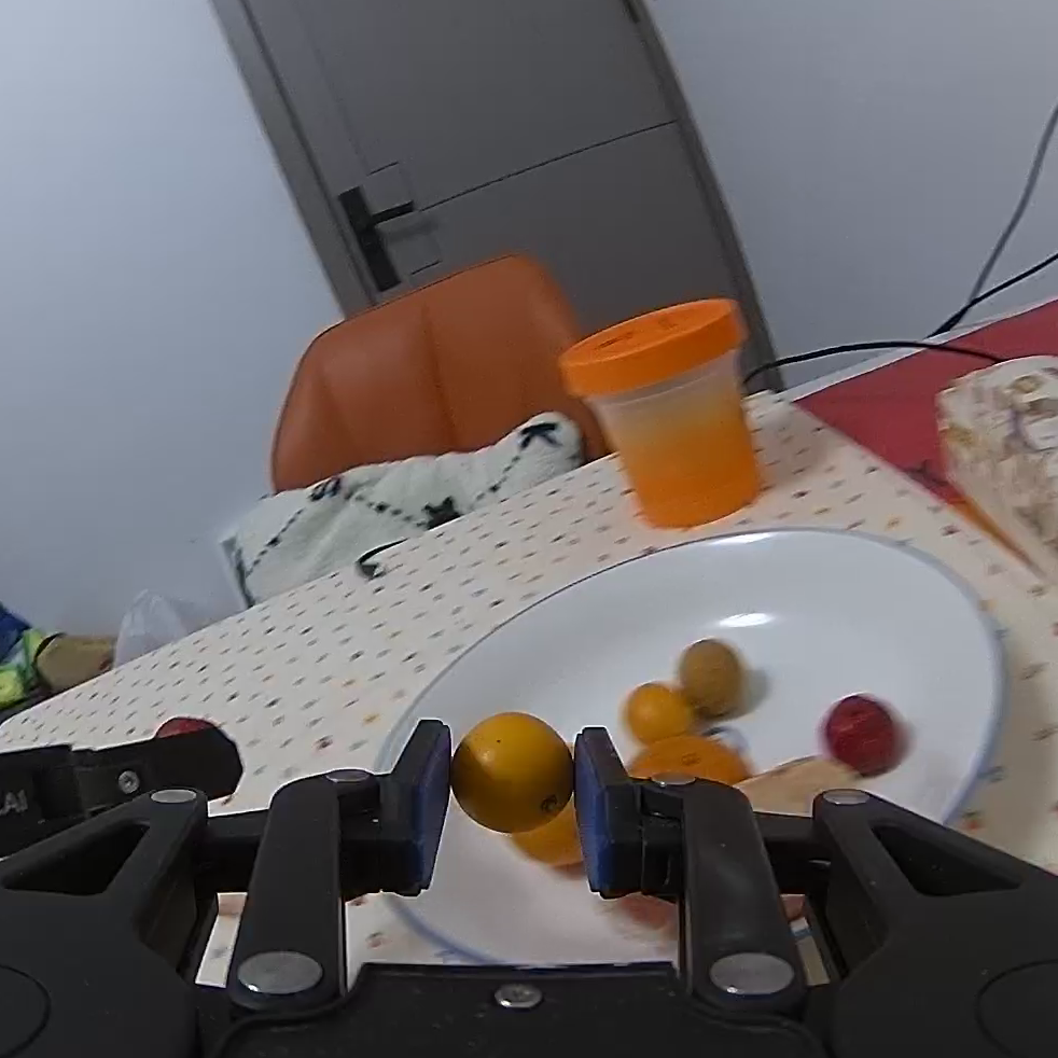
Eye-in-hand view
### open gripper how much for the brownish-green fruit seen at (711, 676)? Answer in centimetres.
2.4

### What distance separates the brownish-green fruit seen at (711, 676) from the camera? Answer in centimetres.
26.4

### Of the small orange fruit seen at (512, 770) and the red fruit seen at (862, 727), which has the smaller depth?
small orange fruit

